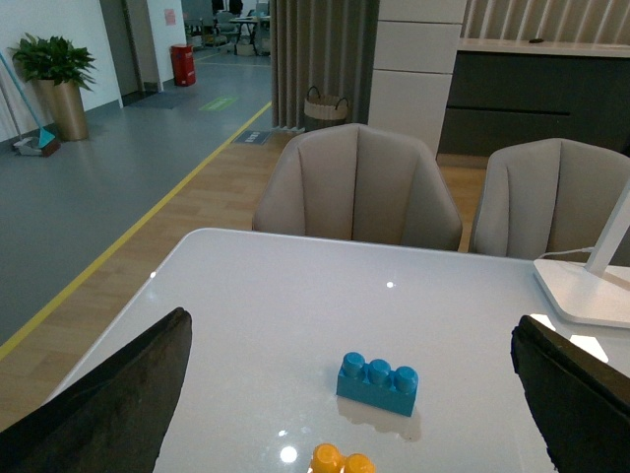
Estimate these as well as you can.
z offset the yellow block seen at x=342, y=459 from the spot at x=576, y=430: 29.5 centimetres
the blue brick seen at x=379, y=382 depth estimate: 45.6 centimetres
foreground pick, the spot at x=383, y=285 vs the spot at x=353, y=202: the spot at x=383, y=285
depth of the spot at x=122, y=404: 7.0 centimetres
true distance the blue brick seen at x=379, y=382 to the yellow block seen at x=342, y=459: 10.7 centimetres
